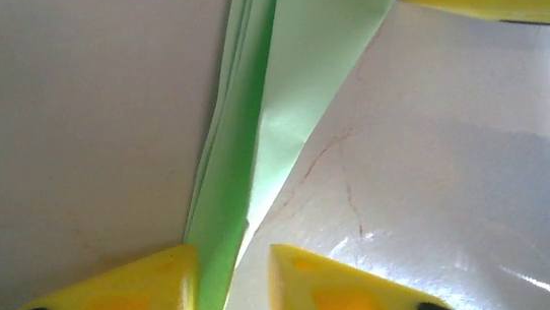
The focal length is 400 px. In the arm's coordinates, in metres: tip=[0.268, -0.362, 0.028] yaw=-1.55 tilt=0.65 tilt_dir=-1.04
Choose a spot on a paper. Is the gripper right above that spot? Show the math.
Paper: pixel (307, 17)
Spot straight below the gripper: (217, 253)
Gap right in the image ~ 0.026 m
Gap up in the image ~ 0.057 m
Image right, in the arm's axes = (cos(yaw), sin(yaw)) = (cos(-1.55), sin(-1.55)) = (0.021, -1.000)
Image up, in the arm's axes = (-sin(yaw), cos(yaw)) = (1.000, 0.021)
Move = gap right * image right + gap up * image up = 0.026 * (0.021, -1.000) + 0.057 * (1.000, 0.021) = (0.058, -0.025) m
New position = tip + move = (0.268, -0.362) + (0.058, -0.025) = (0.326, -0.387) m
Length of the move = sqrt(0.058**2 + (-0.025)**2) = 0.063 m
Lined up (within 0.02 m)? 0.063 >= 0.02, so no
